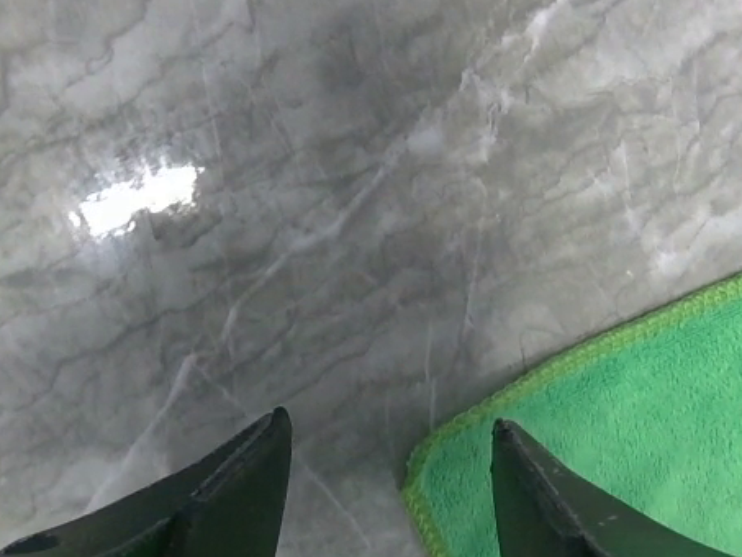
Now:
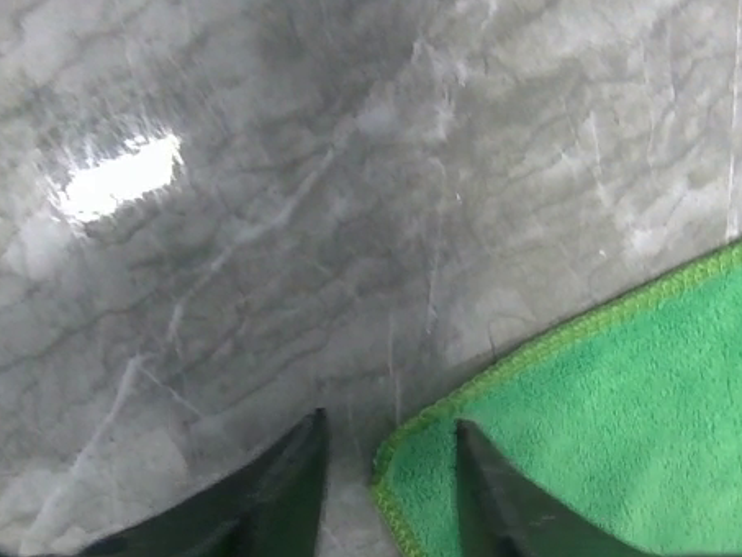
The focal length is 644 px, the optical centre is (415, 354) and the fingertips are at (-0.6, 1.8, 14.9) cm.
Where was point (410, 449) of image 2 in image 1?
[442, 454]
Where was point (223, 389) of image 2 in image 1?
[270, 388]
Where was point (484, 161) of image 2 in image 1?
[522, 183]
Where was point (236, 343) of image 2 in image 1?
[285, 345]
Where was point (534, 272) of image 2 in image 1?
[565, 289]
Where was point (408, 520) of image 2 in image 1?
[437, 523]
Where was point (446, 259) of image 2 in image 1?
[483, 273]
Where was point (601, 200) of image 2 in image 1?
[629, 223]
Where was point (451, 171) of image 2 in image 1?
[491, 191]
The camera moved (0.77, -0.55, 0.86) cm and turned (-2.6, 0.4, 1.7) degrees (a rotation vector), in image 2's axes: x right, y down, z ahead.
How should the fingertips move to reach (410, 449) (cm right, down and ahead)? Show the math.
Match in image 1: (442, 454)
Lens distortion: small
With the camera's turn undone = (442, 454) rotated by (2.6, -0.4, -1.7) degrees = (440, 423)
Shift in x = 440 - 410 = 30 px
Pixels from centre = 440 - 415 = 25 px
Depth = (focal length × move right - pixels from centre × move ahead) / shift = (644 × 0.77 - 25 × 0.86) / 30 = (495.88 - 21.5) / 30 = 474.38 / 30 = 15.8 cm
Right of the camera = (x - centre x) × depth / focal length = (410 - 415) × 15.8 / 644 = -0.1 cm
Down from the camera = (y - centre y) × depth / focal length = (449 - 354) × 15.8 / 644 = 2.3 cm
Offset = (right, down, depth) - fingertips = (-0.1, 2.3, 15.8) - (-0.6, 1.8, 14.9) = (0.5, 0.5, 0.9) cm
Is that point where the fingertips would close? maybe
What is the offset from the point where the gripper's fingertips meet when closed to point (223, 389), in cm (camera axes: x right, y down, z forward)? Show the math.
Match in image 1: (270, 388)
Lens distortion: small
With the camera's turn undone = (270, 388) rotated by (2.6, -0.4, -1.7) degrees = (266, 363)
Shift in x = 266 - 223 = 43 px
Pixels from centre = 266 - 415 = -149 px
Depth = (focal length × move right - pixels from centre × move ahead) / shift = (644 × 0.77 - (-149) × 0.86) / 43 = (495.88 - (-128.14)) / 43 = 624.02 / 43 = 14.5 cm
Right of the camera = (x - centre x) × depth / focal length = (223 - 415) × 14.5 / 644 = -4.3 cm
Down from the camera = (y - centre y) × depth / focal length = (389 - 354) × 14.5 / 644 = 0.8 cm
Offset = (right, down, depth) - fingertips = (-4.3, 0.8, 14.5) - (-0.6, 1.8, 14.9) = (-3.7, -1.0, -0.4) cm
Is that point where the fingertips would close? maybe
